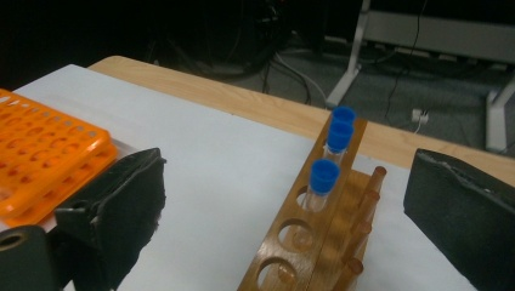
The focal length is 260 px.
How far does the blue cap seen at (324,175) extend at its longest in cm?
2.0 cm.
